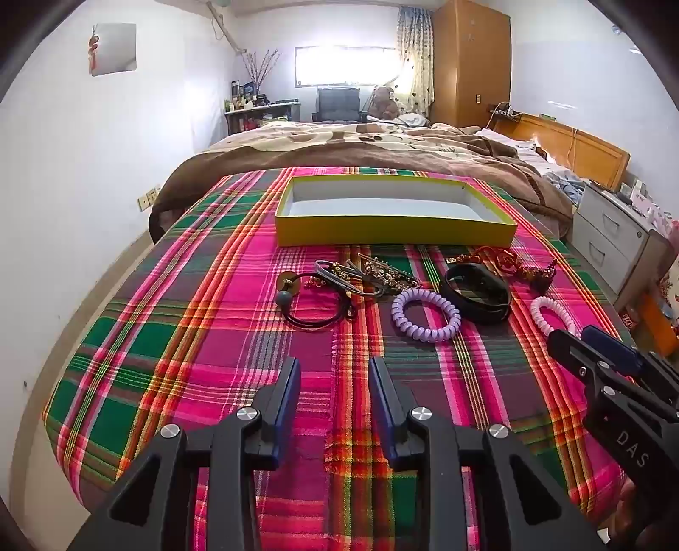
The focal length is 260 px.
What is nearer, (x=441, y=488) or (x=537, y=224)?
(x=441, y=488)

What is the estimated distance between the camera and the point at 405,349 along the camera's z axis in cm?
16.8

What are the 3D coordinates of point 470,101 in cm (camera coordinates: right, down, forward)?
(116.9, -170.3, 157.1)

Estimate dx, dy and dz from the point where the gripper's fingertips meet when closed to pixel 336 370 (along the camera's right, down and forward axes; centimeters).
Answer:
(0.0, 1.1, 2.6)

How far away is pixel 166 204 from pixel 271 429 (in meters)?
0.959

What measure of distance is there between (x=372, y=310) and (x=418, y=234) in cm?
11.3

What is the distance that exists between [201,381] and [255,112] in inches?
116.06

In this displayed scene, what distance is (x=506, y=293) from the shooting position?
18.4 cm

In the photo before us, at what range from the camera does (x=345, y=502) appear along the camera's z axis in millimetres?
96

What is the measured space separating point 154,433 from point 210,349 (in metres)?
0.073

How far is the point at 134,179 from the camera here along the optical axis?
1.106 m

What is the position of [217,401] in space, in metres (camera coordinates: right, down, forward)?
(-0.071, 0.063, 0.137)

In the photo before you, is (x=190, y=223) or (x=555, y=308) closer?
(x=555, y=308)

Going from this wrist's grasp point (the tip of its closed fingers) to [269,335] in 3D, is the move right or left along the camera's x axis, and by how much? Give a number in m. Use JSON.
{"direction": "left", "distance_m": 0.047}

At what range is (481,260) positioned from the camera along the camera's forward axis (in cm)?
23.2

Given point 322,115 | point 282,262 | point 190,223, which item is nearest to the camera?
point 282,262

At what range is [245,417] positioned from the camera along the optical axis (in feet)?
0.241

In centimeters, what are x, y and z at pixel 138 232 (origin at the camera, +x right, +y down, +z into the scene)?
(-121.6, -39.6, 123.0)

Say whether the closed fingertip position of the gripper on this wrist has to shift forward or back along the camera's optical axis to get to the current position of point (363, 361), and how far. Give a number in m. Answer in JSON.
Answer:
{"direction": "forward", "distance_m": 0.031}

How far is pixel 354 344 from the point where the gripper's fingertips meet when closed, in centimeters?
4.2

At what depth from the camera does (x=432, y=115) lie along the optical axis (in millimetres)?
2222

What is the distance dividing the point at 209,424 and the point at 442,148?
51.94 inches

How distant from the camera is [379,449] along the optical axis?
118mm

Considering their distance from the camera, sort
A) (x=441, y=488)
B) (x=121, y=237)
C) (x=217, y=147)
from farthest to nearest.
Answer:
(x=121, y=237), (x=217, y=147), (x=441, y=488)

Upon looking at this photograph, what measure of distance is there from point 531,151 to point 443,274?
67.94 inches

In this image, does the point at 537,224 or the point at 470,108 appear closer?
the point at 537,224

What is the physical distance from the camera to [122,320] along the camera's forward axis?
180 mm
